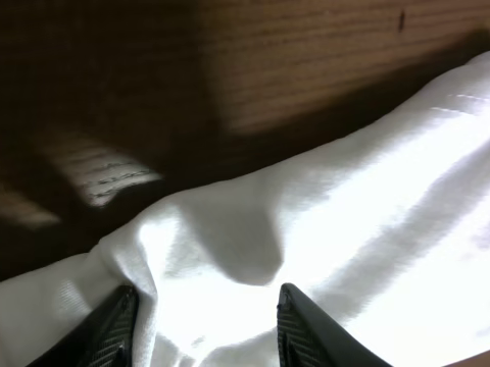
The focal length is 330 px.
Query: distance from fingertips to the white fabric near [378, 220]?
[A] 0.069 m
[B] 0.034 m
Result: A
